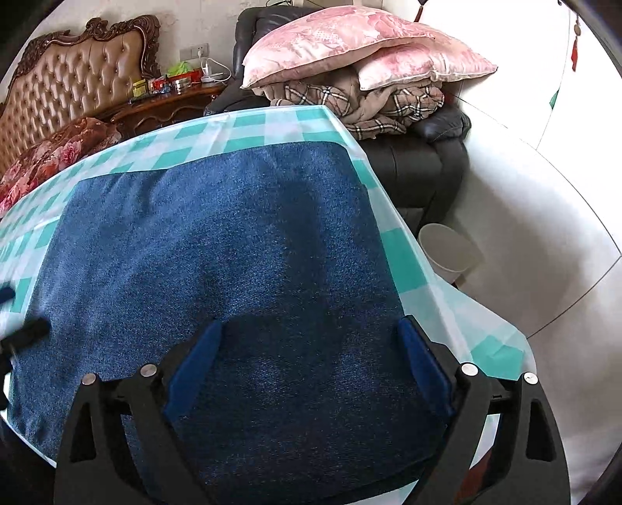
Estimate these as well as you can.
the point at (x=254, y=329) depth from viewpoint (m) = 0.11
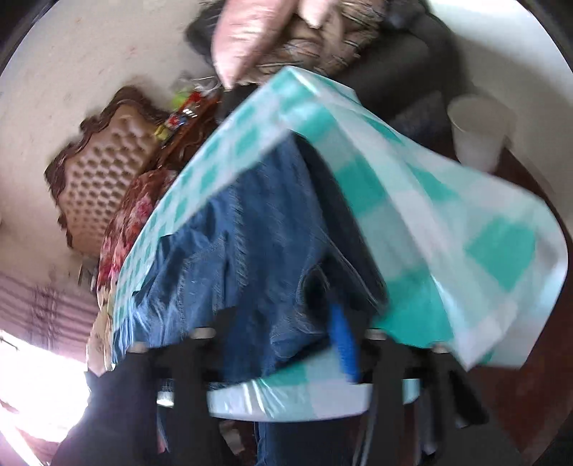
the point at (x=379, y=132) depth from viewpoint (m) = 0.21
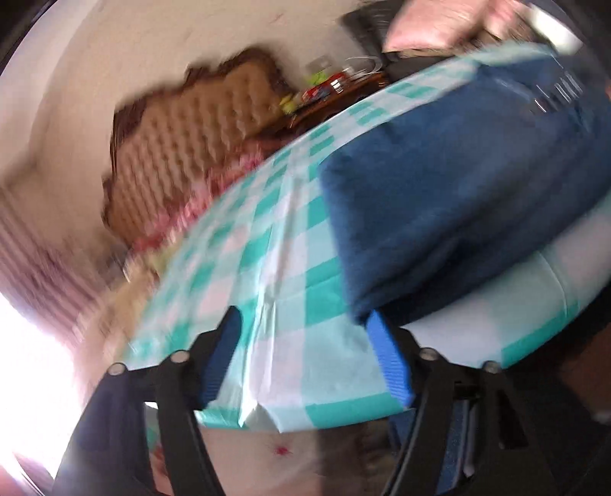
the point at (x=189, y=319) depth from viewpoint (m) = 0.27
